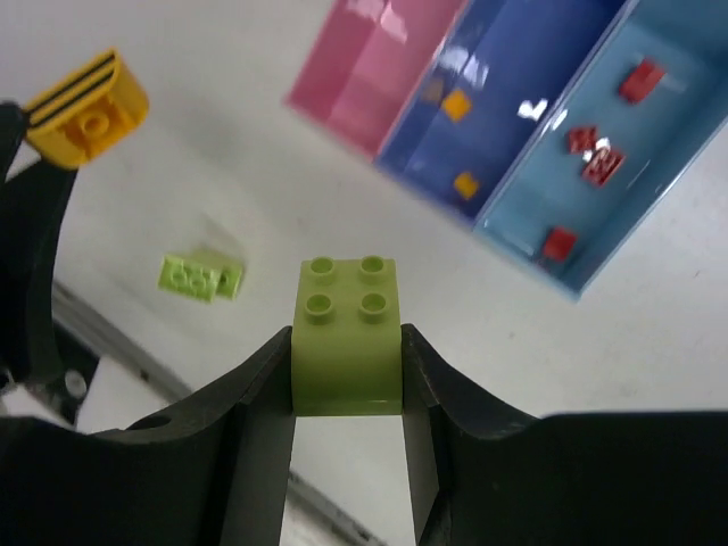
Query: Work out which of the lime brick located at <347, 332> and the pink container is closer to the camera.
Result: The lime brick.
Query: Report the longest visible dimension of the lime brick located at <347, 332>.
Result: 0.050 metres.
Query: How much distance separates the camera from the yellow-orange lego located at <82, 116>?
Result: 0.216 metres.
